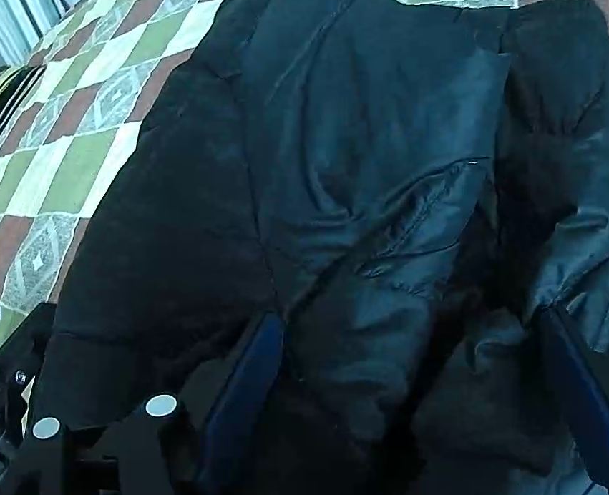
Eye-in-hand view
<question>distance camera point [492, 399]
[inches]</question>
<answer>3.9 inches, roughly.</answer>
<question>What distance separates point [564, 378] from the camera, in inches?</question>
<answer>About 3.2 inches from the camera.</answer>
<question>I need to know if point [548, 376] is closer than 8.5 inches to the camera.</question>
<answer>yes</answer>
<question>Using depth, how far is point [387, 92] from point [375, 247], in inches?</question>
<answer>Just about 2.1 inches.</answer>
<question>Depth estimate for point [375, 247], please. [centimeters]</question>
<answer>Roughly 12.4 centimeters.</answer>
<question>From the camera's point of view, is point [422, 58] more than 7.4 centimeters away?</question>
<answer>yes</answer>
